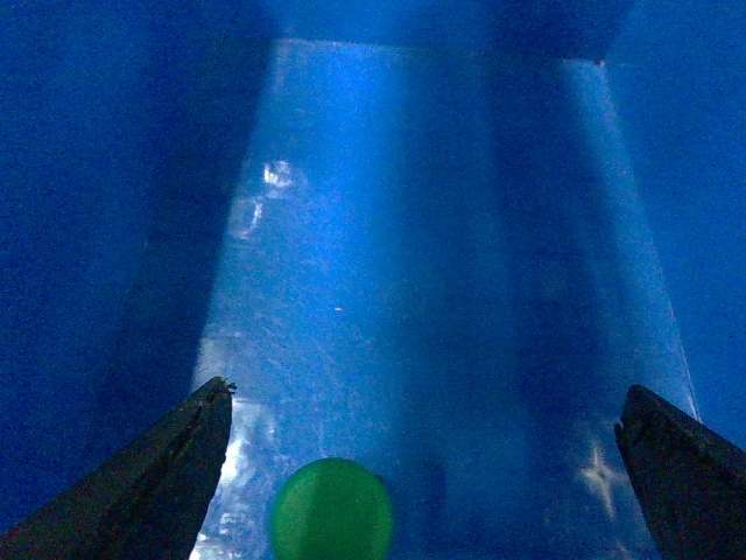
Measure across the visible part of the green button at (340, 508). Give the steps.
Physical size ~ 3.6 cm
Opposite edges: (272, 508), (392, 508)
Size in pixels = 392 - 272 = 120 px
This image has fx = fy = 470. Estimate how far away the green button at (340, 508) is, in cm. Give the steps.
Distance = focal length * physical size / size in pixels = 470 * 3.6 / 120 = 14.1 cm
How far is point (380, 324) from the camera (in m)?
0.266
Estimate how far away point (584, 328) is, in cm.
27.2
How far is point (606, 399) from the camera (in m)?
0.254
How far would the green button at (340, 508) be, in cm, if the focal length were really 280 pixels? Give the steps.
Distance = focal length * physical size / size in pixels = 280 * 3.6 / 120 = 8.4 cm
